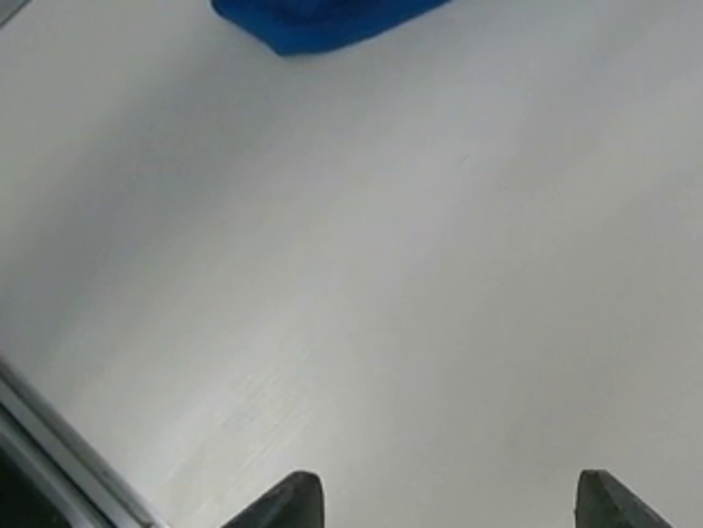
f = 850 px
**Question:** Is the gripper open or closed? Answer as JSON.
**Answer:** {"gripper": "open"}

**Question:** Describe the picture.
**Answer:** A pale, mostly empty surface is seen from above, with part of a blue item at the top edge, a metal rail at the lower left and two dark gripper fingertips at the bottom.

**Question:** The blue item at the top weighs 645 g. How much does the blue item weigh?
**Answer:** The blue item weighs 645 g.

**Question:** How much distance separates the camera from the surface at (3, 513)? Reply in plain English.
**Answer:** The image puts the surface at (3, 513) at a depth of 49.7 cm.

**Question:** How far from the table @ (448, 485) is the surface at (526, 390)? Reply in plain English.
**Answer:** The table @ (448, 485) lies at a distance from the surface at (526, 390) of about 6.7 cm.

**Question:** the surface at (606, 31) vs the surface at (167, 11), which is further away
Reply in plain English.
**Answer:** Between the surface at (167, 11) and the surface at (606, 31), the one that lies farther from the camera is the surface at (167, 11).

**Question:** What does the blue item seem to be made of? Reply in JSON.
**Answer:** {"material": "fabric"}

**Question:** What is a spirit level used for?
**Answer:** A spirit level is used to check whether a surface is horizontal or vertical.

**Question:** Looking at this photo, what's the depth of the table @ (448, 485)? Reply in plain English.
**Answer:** The image puts the table @ (448, 485) at a depth of 44.1 cm.

